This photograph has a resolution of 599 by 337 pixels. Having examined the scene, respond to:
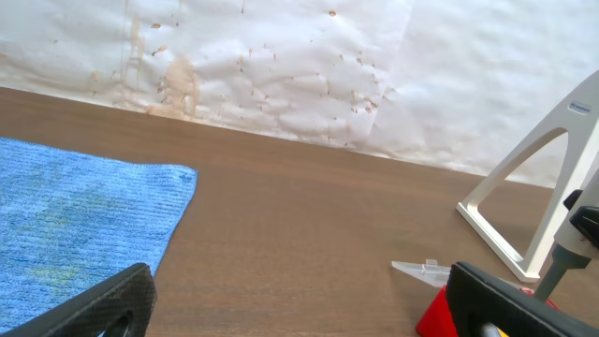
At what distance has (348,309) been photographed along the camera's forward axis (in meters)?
0.304

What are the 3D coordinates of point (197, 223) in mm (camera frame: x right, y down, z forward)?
(-113, 63, 355)

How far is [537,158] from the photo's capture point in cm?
72.9

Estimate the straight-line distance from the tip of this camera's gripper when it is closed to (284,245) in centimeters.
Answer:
26.8

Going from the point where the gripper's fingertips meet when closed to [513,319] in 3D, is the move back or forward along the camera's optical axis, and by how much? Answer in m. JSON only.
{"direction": "back", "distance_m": 0.032}

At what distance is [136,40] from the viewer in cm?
51.4

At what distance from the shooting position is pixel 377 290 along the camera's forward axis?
0.335 m

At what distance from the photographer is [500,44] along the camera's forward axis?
0.599 m

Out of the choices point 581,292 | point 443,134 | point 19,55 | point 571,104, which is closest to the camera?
point 571,104

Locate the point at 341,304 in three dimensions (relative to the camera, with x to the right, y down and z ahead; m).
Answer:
(0.048, 0.137, 0.306)

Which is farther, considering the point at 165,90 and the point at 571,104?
the point at 165,90

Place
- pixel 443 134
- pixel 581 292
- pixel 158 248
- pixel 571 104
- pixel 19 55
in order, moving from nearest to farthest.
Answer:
pixel 158 248 < pixel 571 104 < pixel 581 292 < pixel 19 55 < pixel 443 134

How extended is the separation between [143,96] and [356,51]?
0.403 meters

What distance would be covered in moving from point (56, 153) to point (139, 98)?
0.199 metres

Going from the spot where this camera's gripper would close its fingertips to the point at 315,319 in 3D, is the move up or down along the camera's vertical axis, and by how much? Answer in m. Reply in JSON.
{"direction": "down", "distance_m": 0.106}

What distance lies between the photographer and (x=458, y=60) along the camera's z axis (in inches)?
23.63

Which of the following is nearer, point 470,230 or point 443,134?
point 470,230

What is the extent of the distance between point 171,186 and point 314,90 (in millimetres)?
332

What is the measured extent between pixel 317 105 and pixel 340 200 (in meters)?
0.221

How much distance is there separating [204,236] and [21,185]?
0.208 meters

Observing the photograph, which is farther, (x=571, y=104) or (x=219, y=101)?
(x=219, y=101)

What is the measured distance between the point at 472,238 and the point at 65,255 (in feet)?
1.743

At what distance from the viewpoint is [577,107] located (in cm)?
38.4

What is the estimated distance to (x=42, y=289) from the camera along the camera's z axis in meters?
0.241

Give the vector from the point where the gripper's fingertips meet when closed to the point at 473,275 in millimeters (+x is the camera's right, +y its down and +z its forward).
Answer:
(48, -7, -16)

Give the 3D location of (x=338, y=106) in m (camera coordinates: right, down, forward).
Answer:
(0.090, -0.128, 0.611)

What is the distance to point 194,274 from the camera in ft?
0.963
